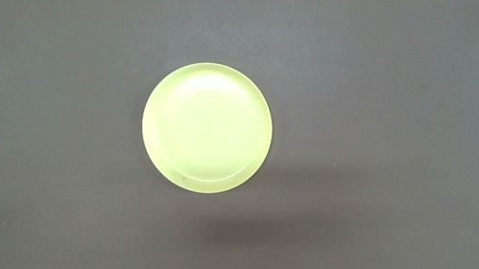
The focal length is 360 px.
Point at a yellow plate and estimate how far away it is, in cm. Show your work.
Position in the image: (206, 122)
Edges: (142, 127), (271, 127)
Apparent size = 271 − 142 = 129 px
Physical size ≈ 18.8 cm
Distance = focal length × physical size / apparent size = 360 × 18.8 / 129 = 52.5 cm
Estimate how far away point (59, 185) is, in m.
0.549
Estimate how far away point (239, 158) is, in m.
0.539
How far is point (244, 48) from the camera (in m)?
0.517
